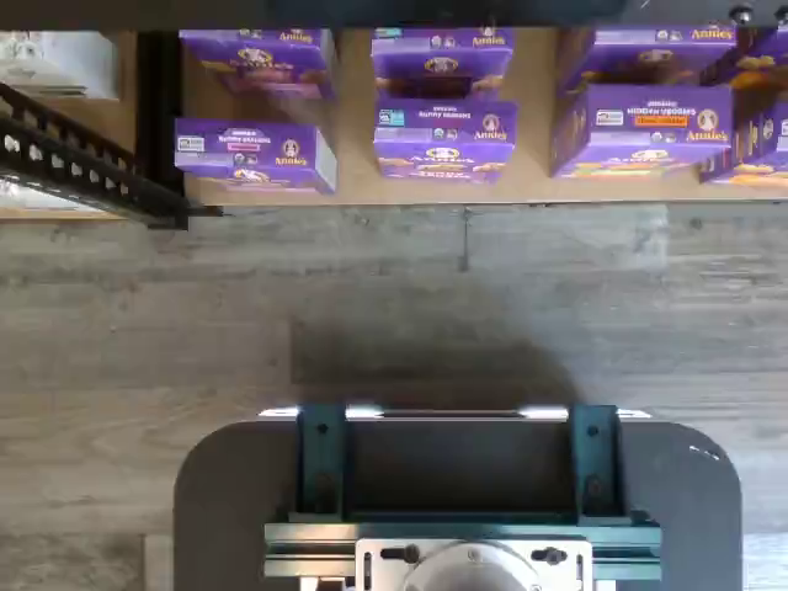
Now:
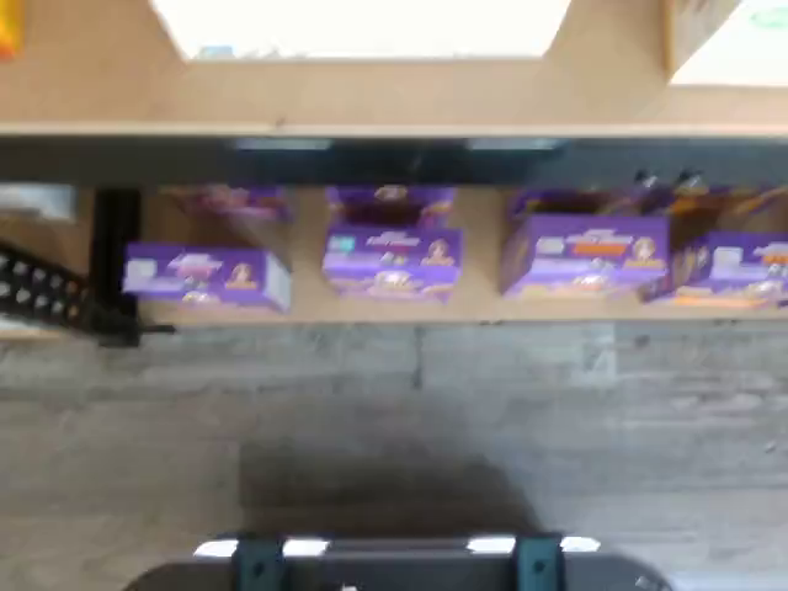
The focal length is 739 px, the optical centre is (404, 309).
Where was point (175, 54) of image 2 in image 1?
out of view
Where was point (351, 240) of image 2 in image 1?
[401, 114]
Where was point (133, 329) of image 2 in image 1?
[181, 210]
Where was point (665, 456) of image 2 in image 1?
[713, 338]
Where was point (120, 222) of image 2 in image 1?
[164, 99]
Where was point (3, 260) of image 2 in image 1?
[55, 133]
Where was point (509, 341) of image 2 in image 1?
[558, 223]
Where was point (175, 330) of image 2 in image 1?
[222, 212]
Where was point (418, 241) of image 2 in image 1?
[469, 115]
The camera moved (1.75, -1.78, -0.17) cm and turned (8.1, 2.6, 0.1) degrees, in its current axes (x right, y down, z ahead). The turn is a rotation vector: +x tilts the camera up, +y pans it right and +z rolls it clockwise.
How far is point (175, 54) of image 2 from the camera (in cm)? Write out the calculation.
Match in image 1: out of view, so can't triangulate
Depth ≈ 29.4 cm
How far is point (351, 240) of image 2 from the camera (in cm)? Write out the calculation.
Match in image 1: (401, 114)
Lens distortion: small
Corrected for the turn = (401, 114) rotated by (-8.1, -2.6, -0.1) degrees = (368, 222)
Disparity in y = 222 − 240 = -18 px
Pixels from centre = 222 − 309 = -87 px
Depth = (focal length × move down − pixels from centre × move ahead) / disparity = (739 × (-1.78) − (-87) × (-0.17)) / (-18) = (-1315.42 − 14.79) / (-18) = -1330.21 / (-18) = 73.9 cm
